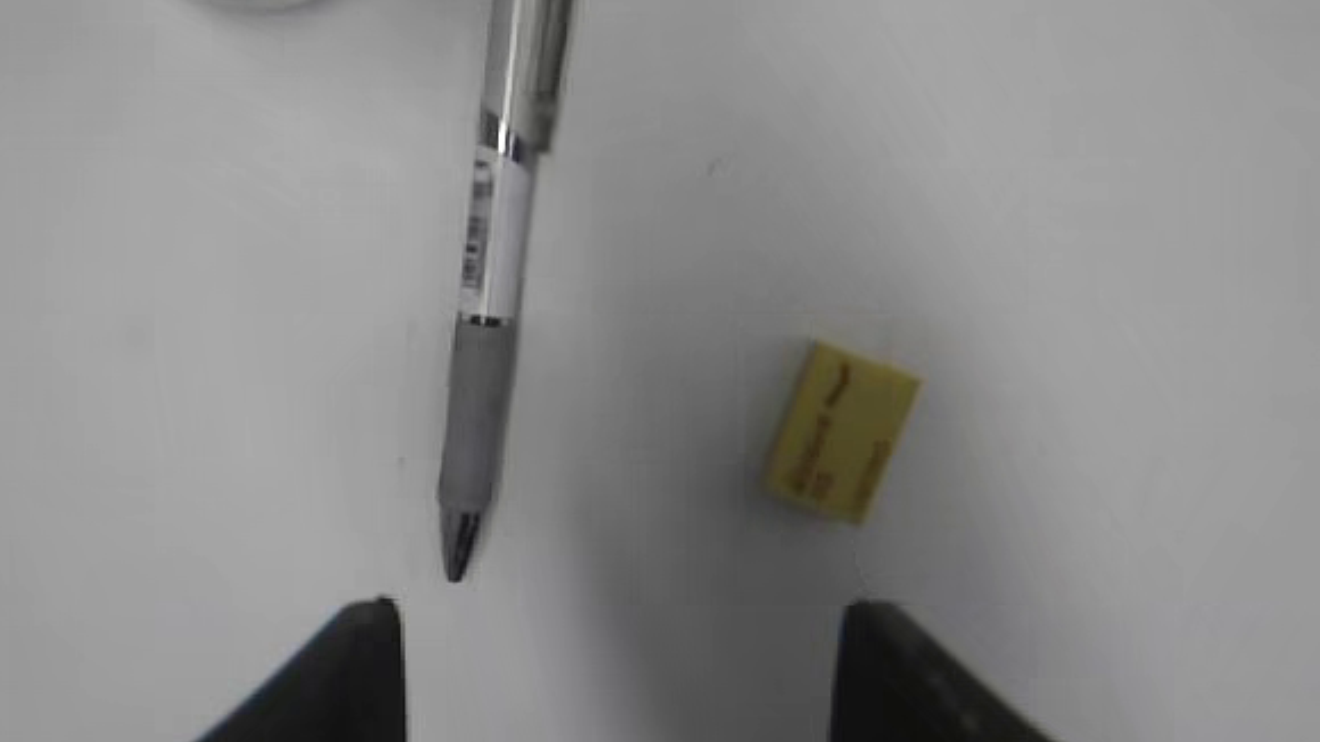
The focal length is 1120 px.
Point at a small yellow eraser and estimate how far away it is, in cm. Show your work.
Location: (852, 401)
Opposite edges: (812, 507), (867, 360)
Apparent size = sqrt((867 - 812)^2 + (507 - 360)^2) = 157 px
True size: about 3.1 cm
Depth = focal length * true size / apparent size = 1120 * 3.1 / 157 = 22.1 cm
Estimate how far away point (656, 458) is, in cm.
23.1
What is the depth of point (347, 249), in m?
0.226
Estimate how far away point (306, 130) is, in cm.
22.3
